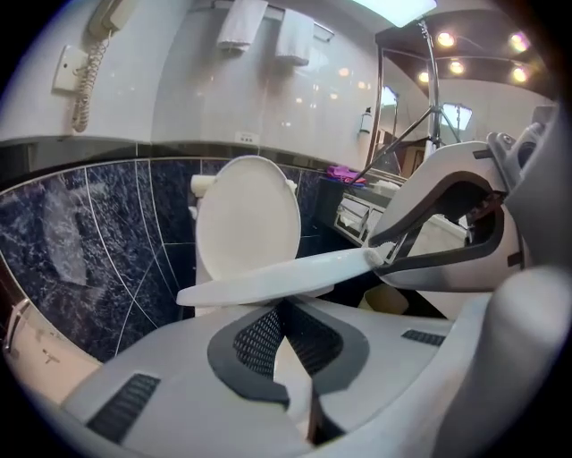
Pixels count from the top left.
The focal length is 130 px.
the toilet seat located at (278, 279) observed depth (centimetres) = 7.8
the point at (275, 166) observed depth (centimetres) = 41.2
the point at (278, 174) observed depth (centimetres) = 42.5
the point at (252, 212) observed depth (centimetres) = 43.2
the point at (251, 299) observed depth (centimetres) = 8.1
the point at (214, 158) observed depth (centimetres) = 48.6
